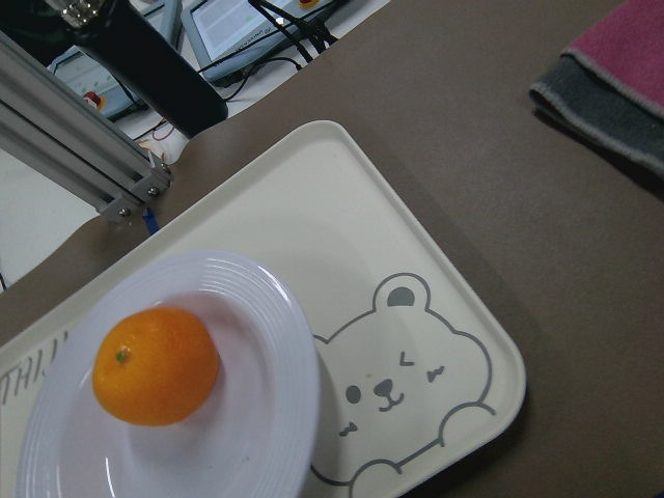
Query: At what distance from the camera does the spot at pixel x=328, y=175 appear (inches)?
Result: 14 in
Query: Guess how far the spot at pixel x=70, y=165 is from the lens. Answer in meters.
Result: 0.38 m
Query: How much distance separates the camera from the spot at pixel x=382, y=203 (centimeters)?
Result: 33 cm
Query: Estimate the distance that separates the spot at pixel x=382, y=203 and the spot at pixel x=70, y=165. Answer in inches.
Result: 10 in
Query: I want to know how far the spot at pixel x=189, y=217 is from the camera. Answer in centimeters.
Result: 39 cm
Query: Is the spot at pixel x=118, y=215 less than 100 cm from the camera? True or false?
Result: True
